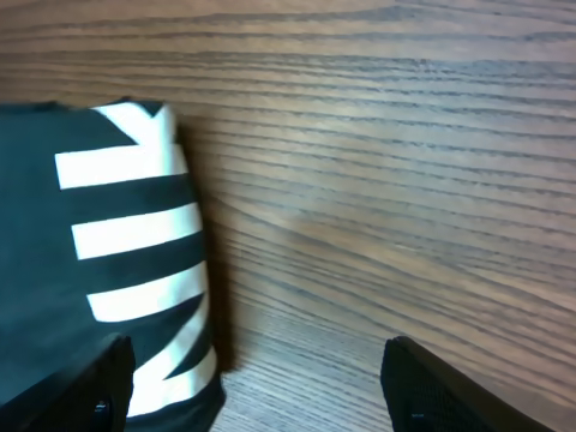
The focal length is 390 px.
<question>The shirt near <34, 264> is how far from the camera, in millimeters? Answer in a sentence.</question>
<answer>Along the camera's viewing axis, the shirt near <34, 264> is 193 mm out.</answer>
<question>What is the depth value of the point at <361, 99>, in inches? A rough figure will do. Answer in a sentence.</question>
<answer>The distance between the lens and the point at <361, 99> is 8 in.</answer>
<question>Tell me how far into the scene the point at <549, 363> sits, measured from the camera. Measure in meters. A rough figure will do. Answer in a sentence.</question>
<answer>From where the picture was taken, the point at <549, 363> is about 0.21 m away.</answer>
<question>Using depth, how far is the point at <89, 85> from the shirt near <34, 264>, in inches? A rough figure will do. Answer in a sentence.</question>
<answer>The actual distance between the point at <89, 85> and the shirt near <34, 264> is close to 5 in.</answer>
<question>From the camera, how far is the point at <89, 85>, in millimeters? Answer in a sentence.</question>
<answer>From the viewpoint of this photo, the point at <89, 85> is 236 mm away.</answer>
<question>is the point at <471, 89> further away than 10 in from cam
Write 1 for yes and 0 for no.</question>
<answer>0</answer>
